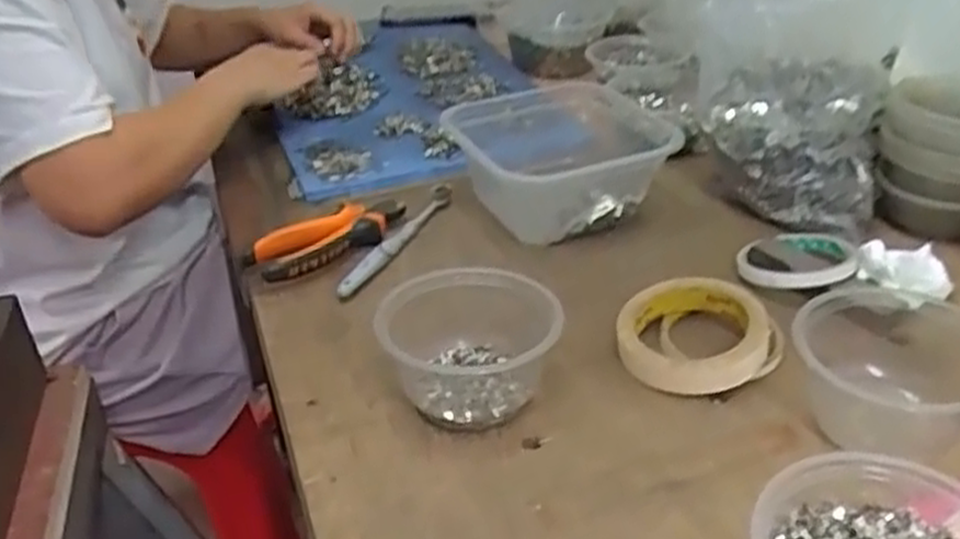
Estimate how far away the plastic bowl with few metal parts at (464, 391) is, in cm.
55.5
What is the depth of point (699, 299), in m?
0.571
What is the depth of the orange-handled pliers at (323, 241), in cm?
72.0
